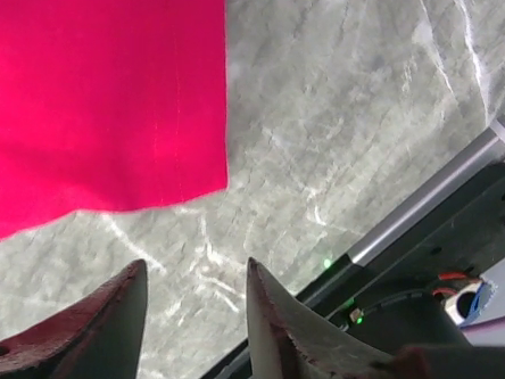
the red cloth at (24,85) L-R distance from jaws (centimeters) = left 4.7
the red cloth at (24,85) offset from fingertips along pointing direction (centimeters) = 2.5
